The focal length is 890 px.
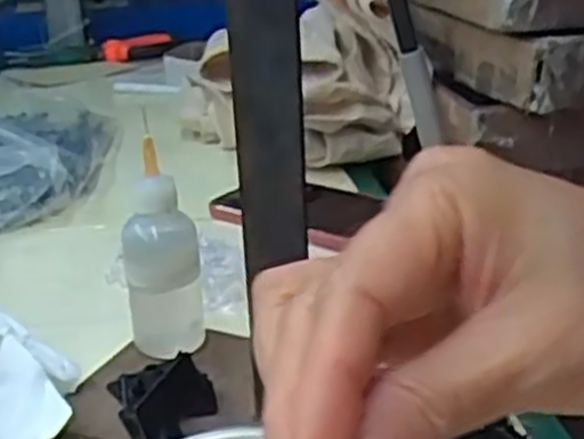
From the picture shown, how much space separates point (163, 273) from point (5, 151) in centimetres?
25.7

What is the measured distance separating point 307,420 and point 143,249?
9.31 inches

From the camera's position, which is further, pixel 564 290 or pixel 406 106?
pixel 406 106

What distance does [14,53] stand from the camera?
1128mm

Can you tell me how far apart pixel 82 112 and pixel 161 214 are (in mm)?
438

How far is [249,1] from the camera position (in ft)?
0.970

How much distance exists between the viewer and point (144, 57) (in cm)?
109.3

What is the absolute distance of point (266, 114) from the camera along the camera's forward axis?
0.309m

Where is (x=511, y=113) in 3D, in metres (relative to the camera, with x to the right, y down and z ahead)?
(0.152, -0.073, 0.627)

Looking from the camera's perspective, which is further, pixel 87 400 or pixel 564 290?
pixel 87 400

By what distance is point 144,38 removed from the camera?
113.6 centimetres

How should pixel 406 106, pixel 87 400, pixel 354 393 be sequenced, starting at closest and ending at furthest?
pixel 354 393 < pixel 87 400 < pixel 406 106

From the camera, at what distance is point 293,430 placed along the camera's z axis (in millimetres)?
180

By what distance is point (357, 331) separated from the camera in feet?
0.600

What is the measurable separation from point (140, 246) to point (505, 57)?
0.346 metres

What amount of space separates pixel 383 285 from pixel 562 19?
47.0 centimetres

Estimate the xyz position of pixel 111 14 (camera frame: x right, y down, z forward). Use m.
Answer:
(-0.239, -0.271, 1.176)

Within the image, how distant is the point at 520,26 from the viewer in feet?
1.994

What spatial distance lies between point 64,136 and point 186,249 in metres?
0.357

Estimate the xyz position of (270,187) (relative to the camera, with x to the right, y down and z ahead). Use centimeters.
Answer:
(-0.8, -1.1, 32.0)

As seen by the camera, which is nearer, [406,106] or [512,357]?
[512,357]

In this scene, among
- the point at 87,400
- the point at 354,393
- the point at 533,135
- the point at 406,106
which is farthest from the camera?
the point at 406,106

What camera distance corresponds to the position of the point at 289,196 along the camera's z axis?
1.043 ft
